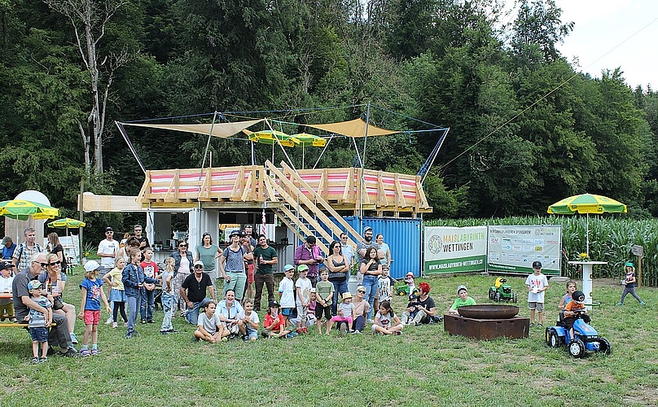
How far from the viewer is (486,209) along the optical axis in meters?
45.6

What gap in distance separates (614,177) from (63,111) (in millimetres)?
36318

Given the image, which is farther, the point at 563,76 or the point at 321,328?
the point at 563,76

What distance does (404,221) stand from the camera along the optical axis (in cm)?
2056

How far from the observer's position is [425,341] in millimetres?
10750

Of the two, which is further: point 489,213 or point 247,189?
point 489,213

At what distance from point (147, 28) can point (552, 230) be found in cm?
3158

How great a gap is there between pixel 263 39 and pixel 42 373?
27.6 m

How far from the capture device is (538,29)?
187 ft

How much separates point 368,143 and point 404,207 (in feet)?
60.9

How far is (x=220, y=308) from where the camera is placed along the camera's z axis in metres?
11.1

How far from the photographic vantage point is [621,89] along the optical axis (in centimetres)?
5022

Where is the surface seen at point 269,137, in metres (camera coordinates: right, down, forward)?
(-1.97, -2.16, 22.55)

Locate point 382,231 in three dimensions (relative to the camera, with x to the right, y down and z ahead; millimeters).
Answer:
(1539, 811, 19766)

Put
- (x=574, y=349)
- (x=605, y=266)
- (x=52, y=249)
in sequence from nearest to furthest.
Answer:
(x=574, y=349) < (x=52, y=249) < (x=605, y=266)

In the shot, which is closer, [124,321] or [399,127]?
[124,321]

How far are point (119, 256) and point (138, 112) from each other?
30.6m

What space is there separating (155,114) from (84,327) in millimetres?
31014

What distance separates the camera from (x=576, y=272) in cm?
2194

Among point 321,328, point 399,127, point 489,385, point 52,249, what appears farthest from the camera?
point 399,127

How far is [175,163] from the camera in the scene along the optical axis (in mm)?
40688

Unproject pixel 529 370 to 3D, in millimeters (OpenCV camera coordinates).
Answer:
(2521, 2101, 8602)

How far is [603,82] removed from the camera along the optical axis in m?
51.2
